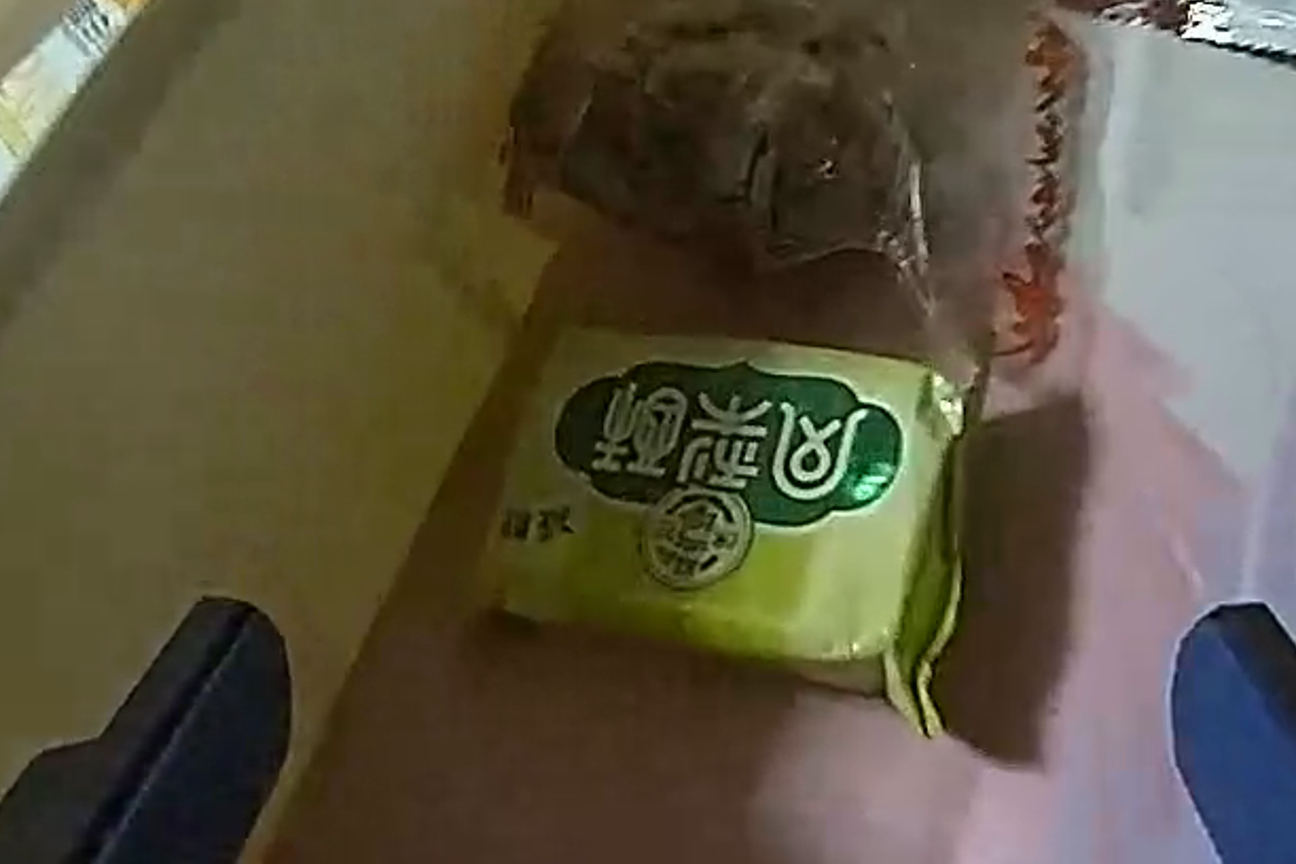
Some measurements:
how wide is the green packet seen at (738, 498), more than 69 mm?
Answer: No
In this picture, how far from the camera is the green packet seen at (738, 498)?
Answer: 14.6 cm
